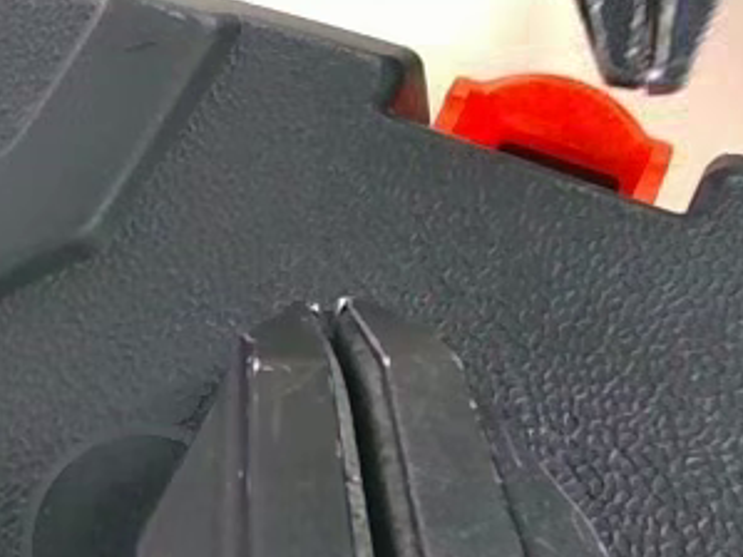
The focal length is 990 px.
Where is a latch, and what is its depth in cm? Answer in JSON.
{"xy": [547, 128], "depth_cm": 12.7}
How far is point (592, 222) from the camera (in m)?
0.11
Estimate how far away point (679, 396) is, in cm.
9.9
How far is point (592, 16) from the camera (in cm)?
10.4
